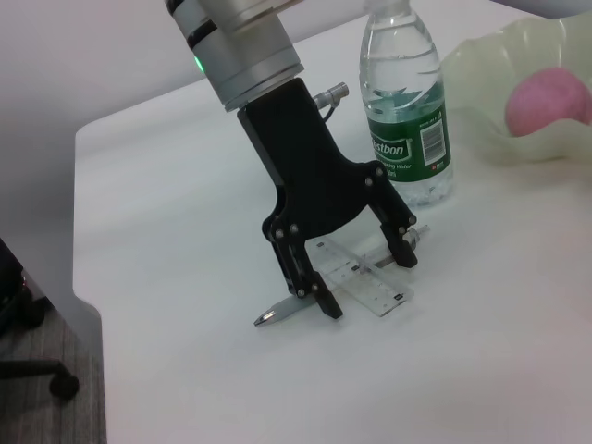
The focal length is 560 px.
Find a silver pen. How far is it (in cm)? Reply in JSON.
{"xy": [276, 315], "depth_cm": 39.2}
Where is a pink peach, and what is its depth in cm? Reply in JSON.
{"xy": [546, 97], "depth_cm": 43.9}
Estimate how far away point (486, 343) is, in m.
0.34
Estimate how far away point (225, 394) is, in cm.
35.6
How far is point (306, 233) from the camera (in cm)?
34.5
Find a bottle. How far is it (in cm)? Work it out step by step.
Location: (404, 111)
Opposite edges: (364, 107), (444, 98)
Span in the image = √((444 − 364)² + (107 − 98)²) = 81 px
Physical span ≈ 5.8 cm
Depth = focal length × physical span / span in the image = 560 × 5.8 / 81 = 40.1 cm
